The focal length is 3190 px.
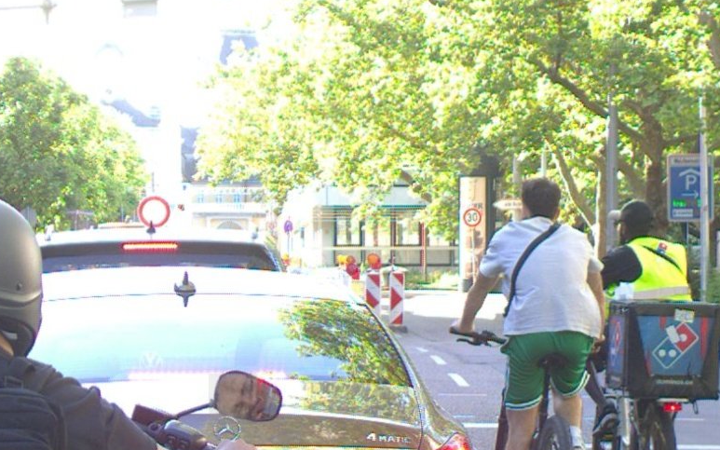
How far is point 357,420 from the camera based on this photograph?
976 centimetres

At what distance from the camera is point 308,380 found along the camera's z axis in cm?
998

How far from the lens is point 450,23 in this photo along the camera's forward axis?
250 ft

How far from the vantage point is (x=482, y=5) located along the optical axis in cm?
7213
